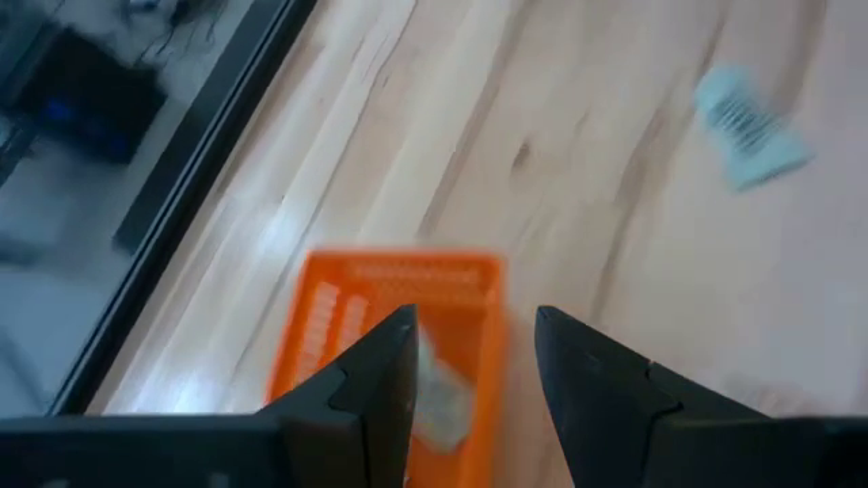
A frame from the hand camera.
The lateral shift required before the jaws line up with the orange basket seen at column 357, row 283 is 0.06 metres left.
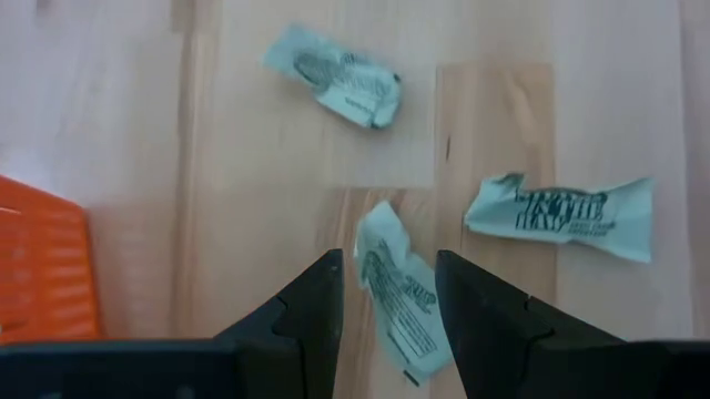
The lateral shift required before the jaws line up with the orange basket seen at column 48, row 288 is 0.11 metres left.
